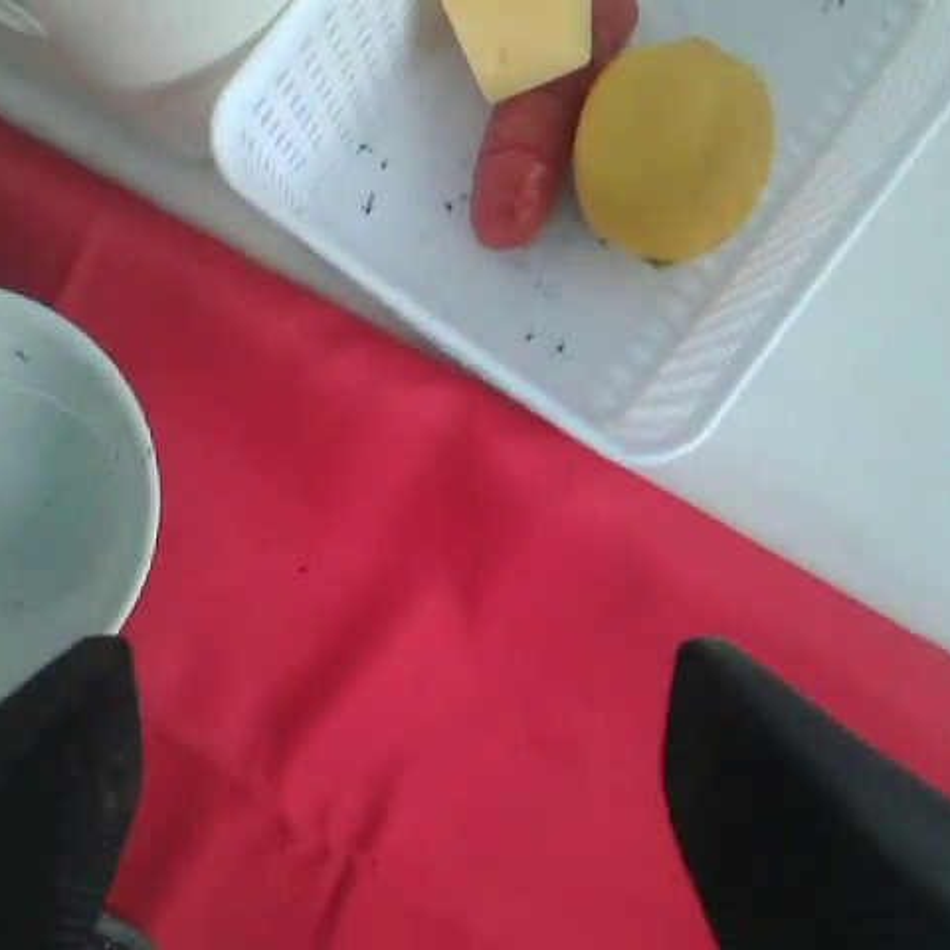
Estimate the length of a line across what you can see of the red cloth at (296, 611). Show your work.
Real size: about 20.3 cm
Edges: (130, 915), (435, 360)
Size in pixels = sqrt((435 - 130)^2 + (915 - 360)^2) = 633 px
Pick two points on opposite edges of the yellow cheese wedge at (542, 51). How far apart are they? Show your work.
Real size: about 3.7 cm
Edges: (464, 51), (590, 51)
Size in pixels = 590 - 464 = 126 px
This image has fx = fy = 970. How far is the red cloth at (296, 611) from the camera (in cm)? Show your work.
Depth = focal length * real size / size in pixels = 970 * 20.3 / 633 = 31.1 cm
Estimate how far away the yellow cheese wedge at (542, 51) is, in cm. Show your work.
Depth = focal length * real size / size in pixels = 970 * 3.7 / 126 = 28.5 cm
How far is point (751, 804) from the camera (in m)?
0.096
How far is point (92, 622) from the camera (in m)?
0.281
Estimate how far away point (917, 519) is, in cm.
31.4
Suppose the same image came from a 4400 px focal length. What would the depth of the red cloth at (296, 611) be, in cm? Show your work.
Depth = focal length * real size / size in pixels = 4400 * 20.3 / 633 = 141.1 cm
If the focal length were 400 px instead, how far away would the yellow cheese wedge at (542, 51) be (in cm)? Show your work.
Depth = focal length * real size / size in pixels = 400 * 3.7 / 126 = 11.7 cm
